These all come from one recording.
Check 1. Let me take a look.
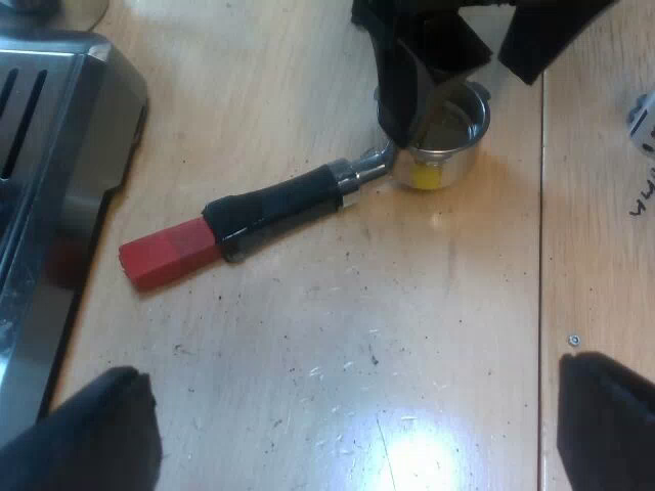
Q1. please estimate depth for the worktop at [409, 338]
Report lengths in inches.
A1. 12.6

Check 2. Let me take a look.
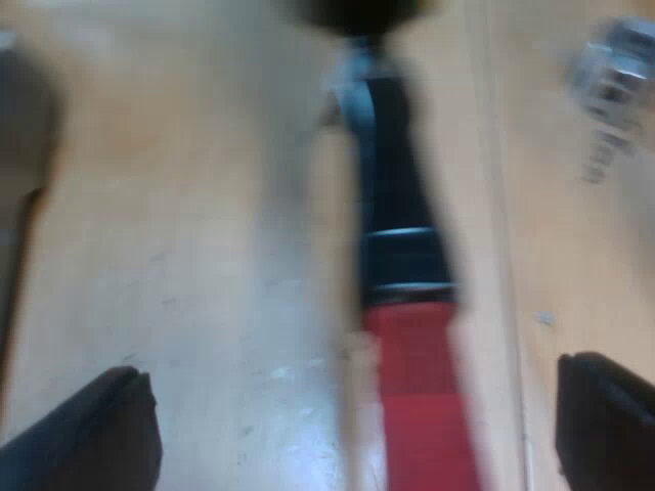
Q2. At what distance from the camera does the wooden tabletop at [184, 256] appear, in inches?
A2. 12.5

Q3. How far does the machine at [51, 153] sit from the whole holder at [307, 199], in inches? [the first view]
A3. 5.0

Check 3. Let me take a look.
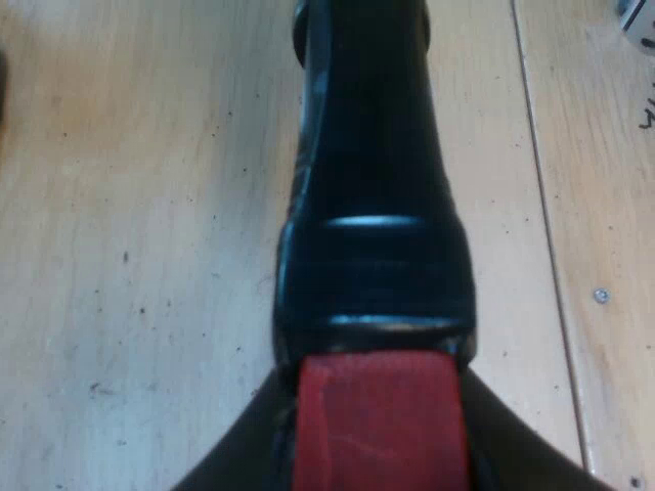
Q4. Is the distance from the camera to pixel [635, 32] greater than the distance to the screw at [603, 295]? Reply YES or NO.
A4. YES

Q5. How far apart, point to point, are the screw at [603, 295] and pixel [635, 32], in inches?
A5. 5.1

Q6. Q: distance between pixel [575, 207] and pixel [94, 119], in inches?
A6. 8.4

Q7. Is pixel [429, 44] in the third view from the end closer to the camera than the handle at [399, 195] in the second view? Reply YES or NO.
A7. NO

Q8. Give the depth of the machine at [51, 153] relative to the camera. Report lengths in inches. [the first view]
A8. 12.1

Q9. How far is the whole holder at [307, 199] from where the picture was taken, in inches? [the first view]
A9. 12.9

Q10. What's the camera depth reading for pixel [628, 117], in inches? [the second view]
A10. 13.5

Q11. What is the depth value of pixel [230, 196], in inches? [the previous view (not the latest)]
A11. 13.1

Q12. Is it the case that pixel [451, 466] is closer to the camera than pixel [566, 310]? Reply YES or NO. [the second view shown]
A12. YES

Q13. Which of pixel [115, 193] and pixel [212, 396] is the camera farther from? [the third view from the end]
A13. pixel [115, 193]

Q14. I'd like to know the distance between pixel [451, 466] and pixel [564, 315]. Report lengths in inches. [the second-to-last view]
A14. 8.0

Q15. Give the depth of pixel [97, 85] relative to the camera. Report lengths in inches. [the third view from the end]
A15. 13.0

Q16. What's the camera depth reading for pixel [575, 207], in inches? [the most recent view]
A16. 10.4

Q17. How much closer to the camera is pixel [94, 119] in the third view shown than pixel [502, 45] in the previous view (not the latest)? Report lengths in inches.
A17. 3.5

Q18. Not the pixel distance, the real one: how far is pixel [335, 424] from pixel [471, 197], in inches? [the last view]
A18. 7.9

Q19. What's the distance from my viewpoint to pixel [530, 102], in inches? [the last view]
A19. 11.1

